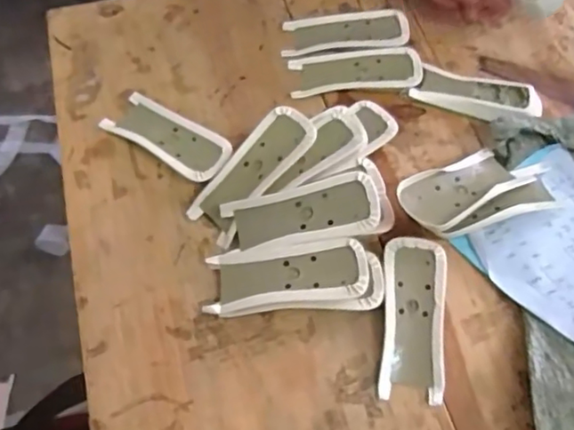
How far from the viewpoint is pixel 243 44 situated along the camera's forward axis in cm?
55.8

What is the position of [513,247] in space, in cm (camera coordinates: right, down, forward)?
(17.7, 2.5, 45.3)

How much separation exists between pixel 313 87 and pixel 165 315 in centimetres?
24.4

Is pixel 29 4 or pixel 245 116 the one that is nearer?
pixel 245 116

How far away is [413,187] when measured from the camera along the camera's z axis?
1.437 ft

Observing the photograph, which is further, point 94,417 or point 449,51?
point 449,51

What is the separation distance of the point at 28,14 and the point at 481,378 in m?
1.637

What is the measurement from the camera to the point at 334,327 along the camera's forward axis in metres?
0.423

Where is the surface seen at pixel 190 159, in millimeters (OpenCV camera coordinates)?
(-79, -46, 476)

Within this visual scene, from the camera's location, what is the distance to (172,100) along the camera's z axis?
525 mm

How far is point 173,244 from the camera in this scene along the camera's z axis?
1.482 ft

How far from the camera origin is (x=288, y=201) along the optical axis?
43.5 centimetres

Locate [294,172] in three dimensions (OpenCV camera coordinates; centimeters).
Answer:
(0.6, -3.3, 45.1)

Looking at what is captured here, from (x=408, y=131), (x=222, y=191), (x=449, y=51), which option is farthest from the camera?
(x=449, y=51)

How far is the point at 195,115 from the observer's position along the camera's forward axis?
515 mm

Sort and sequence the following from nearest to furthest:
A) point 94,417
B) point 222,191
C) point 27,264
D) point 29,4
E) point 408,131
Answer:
point 94,417 → point 222,191 → point 408,131 → point 27,264 → point 29,4

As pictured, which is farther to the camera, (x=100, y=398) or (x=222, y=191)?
(x=222, y=191)

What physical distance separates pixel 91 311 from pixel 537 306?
32.6 centimetres

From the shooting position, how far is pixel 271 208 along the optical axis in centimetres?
43.7

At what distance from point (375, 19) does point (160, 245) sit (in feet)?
0.995

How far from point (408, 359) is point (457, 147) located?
0.645 feet

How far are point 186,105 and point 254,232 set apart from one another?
0.507 feet

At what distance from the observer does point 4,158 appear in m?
1.324
